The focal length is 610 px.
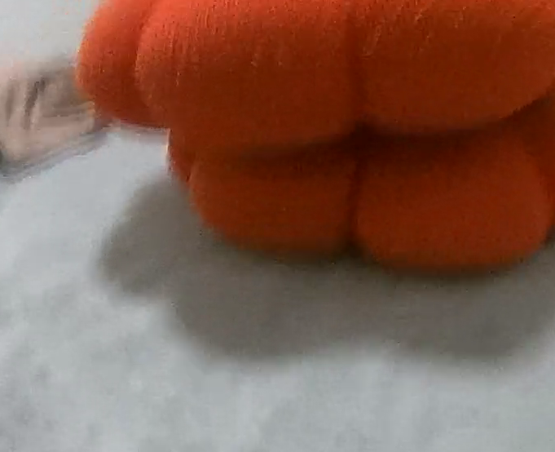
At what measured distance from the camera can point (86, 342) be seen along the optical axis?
356 mm

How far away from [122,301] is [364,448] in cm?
20.3

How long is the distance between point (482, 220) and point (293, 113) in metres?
0.132

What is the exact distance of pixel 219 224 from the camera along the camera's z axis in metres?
0.412

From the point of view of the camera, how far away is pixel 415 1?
263 mm

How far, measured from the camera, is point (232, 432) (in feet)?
0.910

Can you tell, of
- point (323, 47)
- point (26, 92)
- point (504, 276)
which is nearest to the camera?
point (323, 47)

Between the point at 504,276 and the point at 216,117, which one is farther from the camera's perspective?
the point at 504,276

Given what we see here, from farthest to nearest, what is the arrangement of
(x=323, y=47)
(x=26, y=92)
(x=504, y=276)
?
(x=26, y=92) → (x=504, y=276) → (x=323, y=47)

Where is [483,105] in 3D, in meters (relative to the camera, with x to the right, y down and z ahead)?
(0.105, -0.066, 0.300)

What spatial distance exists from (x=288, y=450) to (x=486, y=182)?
19.6 cm

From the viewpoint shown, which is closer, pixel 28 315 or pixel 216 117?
pixel 216 117

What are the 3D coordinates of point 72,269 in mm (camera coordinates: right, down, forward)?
(-156, 29, 441)

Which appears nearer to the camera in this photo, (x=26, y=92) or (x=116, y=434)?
(x=116, y=434)

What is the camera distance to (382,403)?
283 millimetres

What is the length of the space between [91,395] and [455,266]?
0.229m

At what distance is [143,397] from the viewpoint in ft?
1.004

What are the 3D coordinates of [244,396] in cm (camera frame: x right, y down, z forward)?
(-1.8, 8.6, 29.9)

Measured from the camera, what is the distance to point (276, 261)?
416 millimetres

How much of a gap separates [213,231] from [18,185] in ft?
0.994

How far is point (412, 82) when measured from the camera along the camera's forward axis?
28.5 cm

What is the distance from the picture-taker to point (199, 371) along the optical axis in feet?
1.052

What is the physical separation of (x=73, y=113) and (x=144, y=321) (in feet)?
1.426
